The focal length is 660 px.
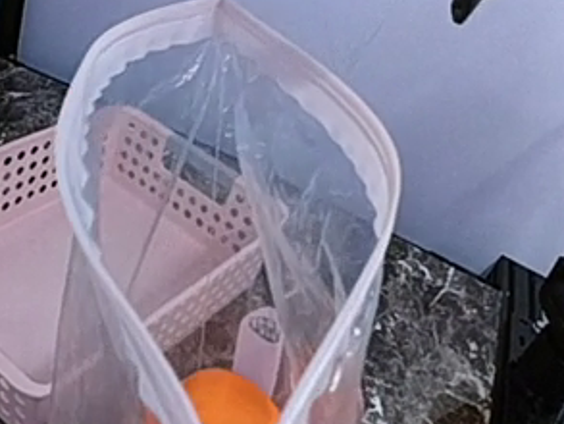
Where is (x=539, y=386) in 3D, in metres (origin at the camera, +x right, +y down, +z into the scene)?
(0.245, 0.158, 0.576)

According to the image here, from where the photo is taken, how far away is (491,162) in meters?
0.759

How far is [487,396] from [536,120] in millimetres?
319

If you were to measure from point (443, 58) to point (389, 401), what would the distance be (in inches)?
15.24

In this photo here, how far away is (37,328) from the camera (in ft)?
1.561

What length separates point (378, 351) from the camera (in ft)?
1.933

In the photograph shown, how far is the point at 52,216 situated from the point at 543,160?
54.5cm

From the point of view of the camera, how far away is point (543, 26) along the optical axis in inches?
26.38

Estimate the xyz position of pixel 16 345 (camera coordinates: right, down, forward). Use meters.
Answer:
(-0.196, 0.098, 0.455)

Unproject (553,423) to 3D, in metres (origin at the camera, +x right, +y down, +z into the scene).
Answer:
(0.259, 0.191, 0.565)

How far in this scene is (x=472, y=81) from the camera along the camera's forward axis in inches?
28.52

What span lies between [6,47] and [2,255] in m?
0.440

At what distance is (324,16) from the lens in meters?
0.738

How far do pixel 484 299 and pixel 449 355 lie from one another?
0.123 m

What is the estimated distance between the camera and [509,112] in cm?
72.7

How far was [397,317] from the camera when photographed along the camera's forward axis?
0.640 meters

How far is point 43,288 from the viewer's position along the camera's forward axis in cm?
50.9
